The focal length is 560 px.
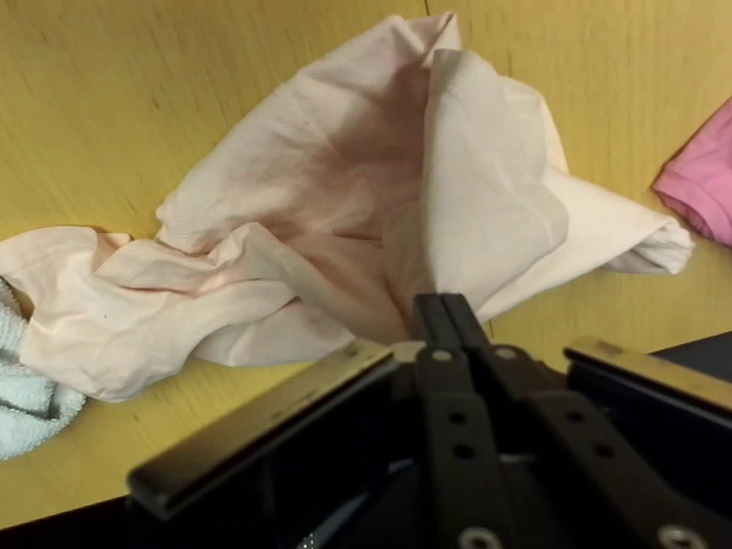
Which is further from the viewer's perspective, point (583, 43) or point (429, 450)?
point (583, 43)

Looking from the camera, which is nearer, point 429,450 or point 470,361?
point 429,450

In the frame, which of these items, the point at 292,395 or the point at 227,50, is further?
the point at 227,50

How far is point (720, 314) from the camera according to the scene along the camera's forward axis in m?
0.467

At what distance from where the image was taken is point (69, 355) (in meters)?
0.367

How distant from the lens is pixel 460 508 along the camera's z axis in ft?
0.243

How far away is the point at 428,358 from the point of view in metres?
0.128

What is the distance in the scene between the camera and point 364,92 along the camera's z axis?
1.007 ft

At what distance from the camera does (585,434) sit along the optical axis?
94 mm

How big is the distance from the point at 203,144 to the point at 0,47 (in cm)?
11.3

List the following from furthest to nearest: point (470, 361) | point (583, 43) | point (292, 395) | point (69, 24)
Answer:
point (583, 43)
point (69, 24)
point (470, 361)
point (292, 395)

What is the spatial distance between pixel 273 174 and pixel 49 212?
0.147 meters

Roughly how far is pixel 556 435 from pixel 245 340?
1.018ft

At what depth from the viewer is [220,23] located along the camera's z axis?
297 mm

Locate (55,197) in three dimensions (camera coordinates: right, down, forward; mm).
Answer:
(-193, -48, 342)

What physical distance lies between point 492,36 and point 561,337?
25.0 centimetres

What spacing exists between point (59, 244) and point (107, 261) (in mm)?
33

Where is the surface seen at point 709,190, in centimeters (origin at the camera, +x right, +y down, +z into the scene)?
(21.5, -5.3, 35.9)

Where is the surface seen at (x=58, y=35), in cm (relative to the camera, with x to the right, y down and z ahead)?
(-16.2, -12.6, 29.0)

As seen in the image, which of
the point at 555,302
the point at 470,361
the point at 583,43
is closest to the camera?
the point at 470,361

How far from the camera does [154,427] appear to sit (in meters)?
0.468

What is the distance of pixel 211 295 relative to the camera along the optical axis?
358mm

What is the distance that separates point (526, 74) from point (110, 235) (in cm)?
27.6
